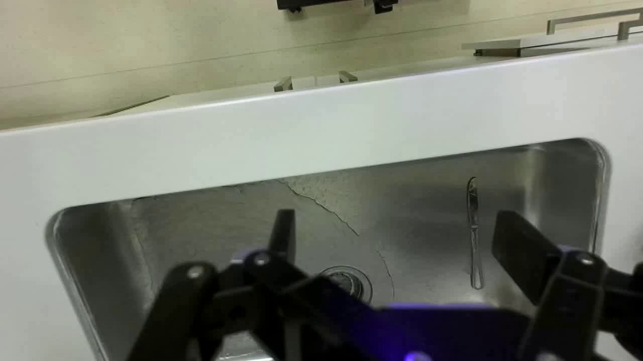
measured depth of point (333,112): 43.2 centimetres
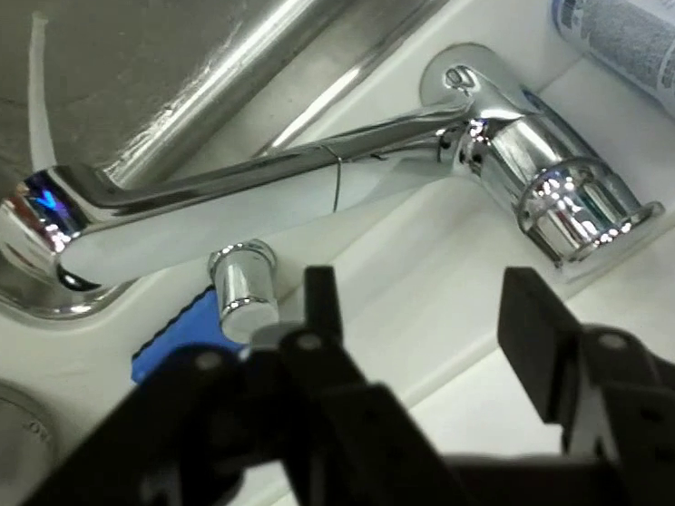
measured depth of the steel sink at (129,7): 50.9 centimetres
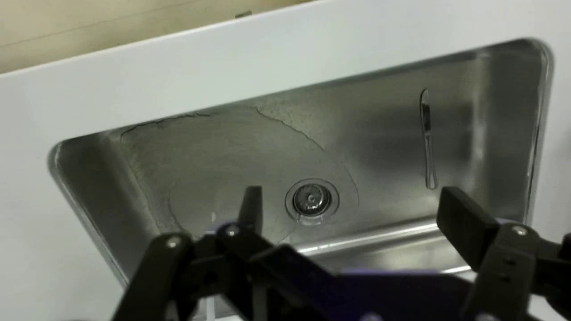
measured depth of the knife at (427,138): 63.0 centimetres
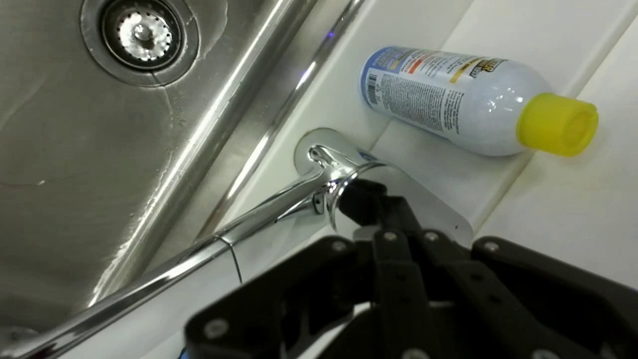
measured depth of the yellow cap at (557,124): 20.4 centimetres
